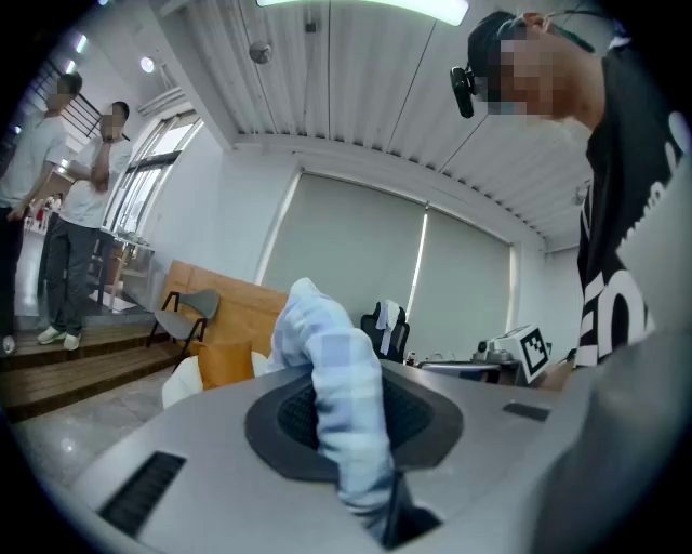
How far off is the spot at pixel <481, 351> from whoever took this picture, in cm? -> Maybe 20.1 cm.
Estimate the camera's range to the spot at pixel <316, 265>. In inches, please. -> It's about 70.3 in away.
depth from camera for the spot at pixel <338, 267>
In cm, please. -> About 181.4 cm from the camera.
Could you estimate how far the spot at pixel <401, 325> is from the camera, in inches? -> 59.5 in, roughly.
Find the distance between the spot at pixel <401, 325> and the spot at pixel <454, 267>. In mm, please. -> Roughly 1164 mm in a straight line.
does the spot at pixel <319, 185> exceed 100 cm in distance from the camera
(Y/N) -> Y
